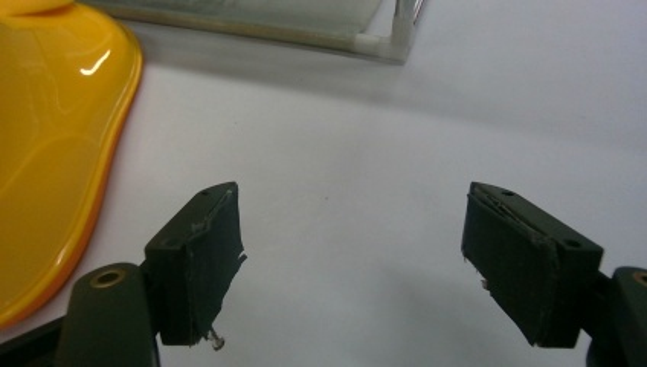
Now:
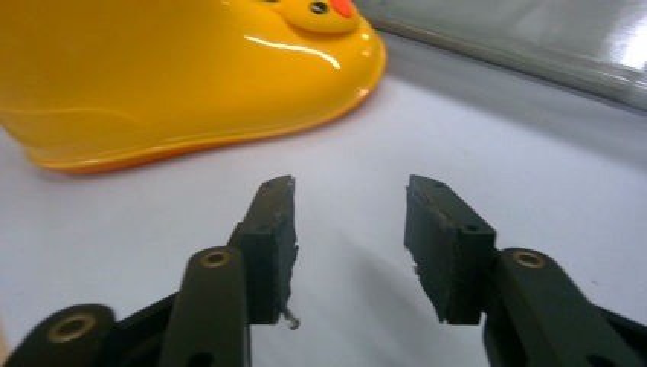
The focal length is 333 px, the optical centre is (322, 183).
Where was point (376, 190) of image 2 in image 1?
[158, 176]
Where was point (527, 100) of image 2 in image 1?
[287, 64]
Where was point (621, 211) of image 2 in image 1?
[351, 139]
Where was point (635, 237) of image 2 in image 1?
[358, 156]
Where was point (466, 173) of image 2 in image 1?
[236, 140]
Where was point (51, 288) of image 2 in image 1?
out of view
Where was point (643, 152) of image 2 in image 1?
[367, 88]
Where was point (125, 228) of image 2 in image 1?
out of view
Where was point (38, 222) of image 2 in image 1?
out of view
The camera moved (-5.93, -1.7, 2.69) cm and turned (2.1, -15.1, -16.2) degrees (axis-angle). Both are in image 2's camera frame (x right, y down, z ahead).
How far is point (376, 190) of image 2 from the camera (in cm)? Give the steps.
Match in image 1: (158, 176)
Lens distortion: small
Corrected for the turn = (158, 176) rotated by (-2.1, 15.1, 16.2) degrees = (262, 158)
Parallax in x = 262 − 376 = -114 px
Pixels from centre = 262 − 322 = -60 px
Depth = (focal length × move right − pixels from centre × move ahead) / parallax = (333 × (-5.93) − (-60) × 2.69) / (-114) = (-1974.69 − (-161.4)) / (-114) = -1813.29 / (-114) = 15.9 cm
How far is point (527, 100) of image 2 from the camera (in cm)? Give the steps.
Match in image 1: (287, 64)
Lens distortion: small
Corrected for the turn = (287, 64) rotated by (-2.1, 15.1, 16.2) degrees = (407, 83)
Parallax in x = 407 − 527 = -120 px
Pixels from centre = 407 − 322 = 85 px
Depth = (focal length × move right − pixels from centre × move ahead) / parallax = (333 × (-5.93) − 85 × 2.69) / (-120) = (-1974.69 − 228.65) / (-120) = -2203.34 / (-120) = 18.4 cm
